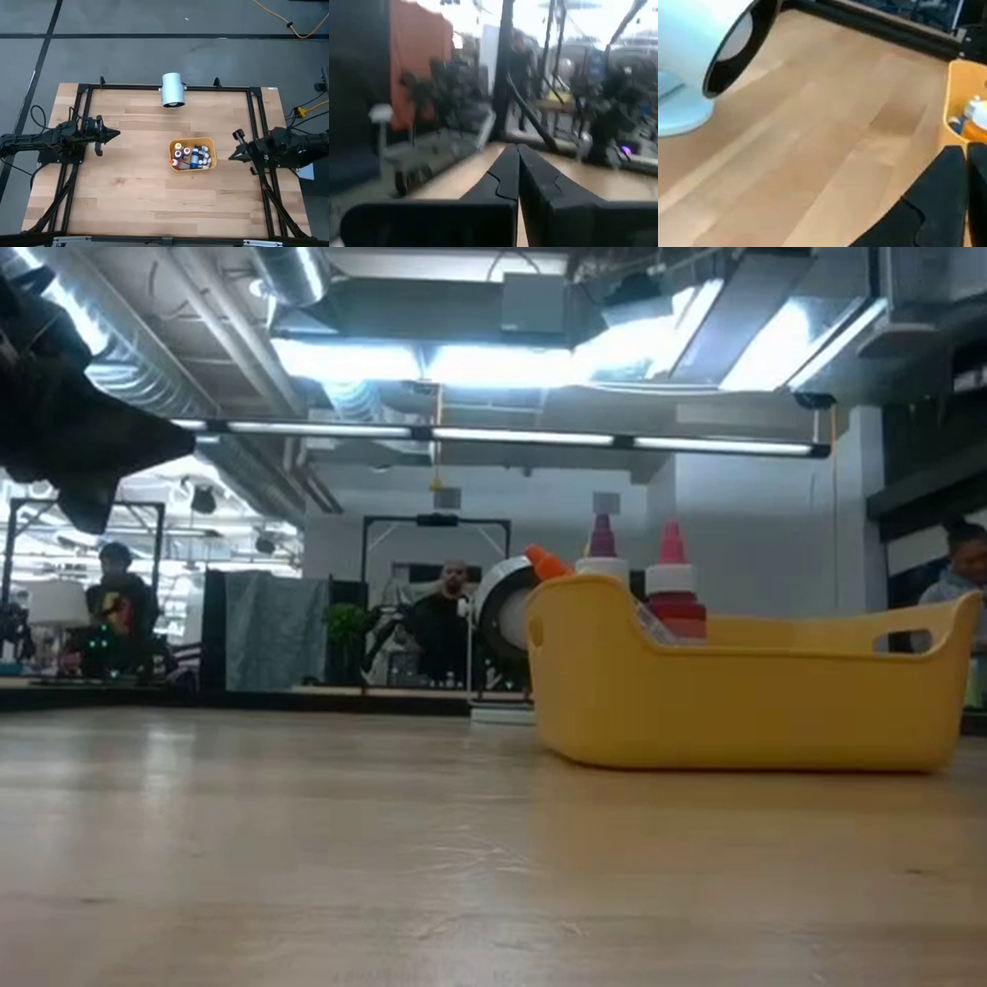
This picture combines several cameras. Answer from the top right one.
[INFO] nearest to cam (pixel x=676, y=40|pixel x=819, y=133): pixel x=676, y=40
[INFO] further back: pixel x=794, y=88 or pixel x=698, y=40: pixel x=794, y=88
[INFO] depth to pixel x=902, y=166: 16.8 in
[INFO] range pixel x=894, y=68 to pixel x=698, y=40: 14.2 in
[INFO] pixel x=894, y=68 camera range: 25.2 in
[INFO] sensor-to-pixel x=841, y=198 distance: 14.6 in
